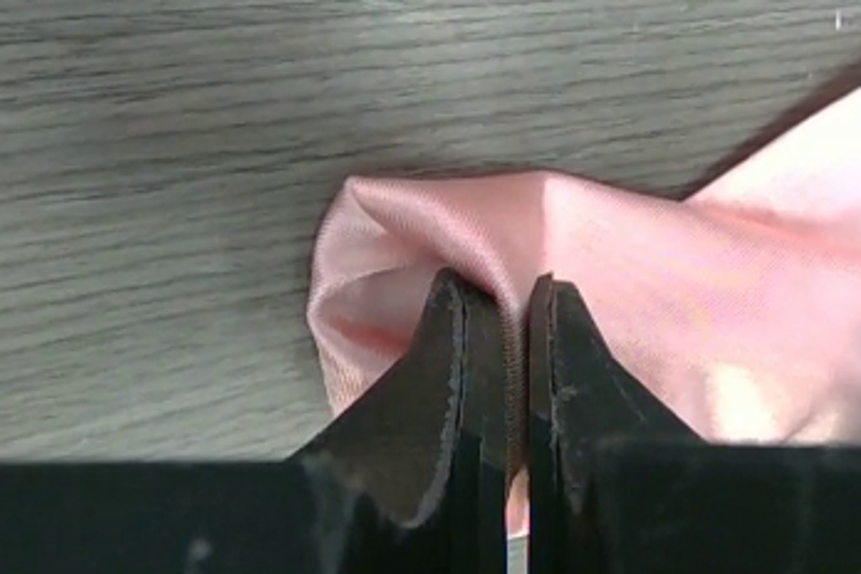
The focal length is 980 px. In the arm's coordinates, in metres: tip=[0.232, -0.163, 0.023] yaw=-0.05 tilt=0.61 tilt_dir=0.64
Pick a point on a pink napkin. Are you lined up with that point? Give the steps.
Pink napkin: at (783, 305)
Where the gripper would land, going straight down: (474, 252)
Gap right in the image ≈ 0.053 m
Gap up in the image ≈ -0.017 m
Image right, in the arm's axes = (cos(yaw), sin(yaw)) = (cos(-0.05), sin(-0.05)) = (0.999, -0.050)
Image up, in the arm's axes = (-sin(yaw), cos(yaw)) = (0.050, 0.999)
Move = gap right * image right + gap up * image up = 0.053 * (0.999, -0.050) + (-0.017) * (0.050, 0.999) = (0.052, -0.020) m
Goal = tip + move = (0.232, -0.163) + (0.052, -0.020) = (0.284, -0.183) m
Length of the move = sqrt(0.052^2 + (-0.020)^2) = 0.056 m
Lined up (within 0.02 m)? 0.056 >= 0.02, so no
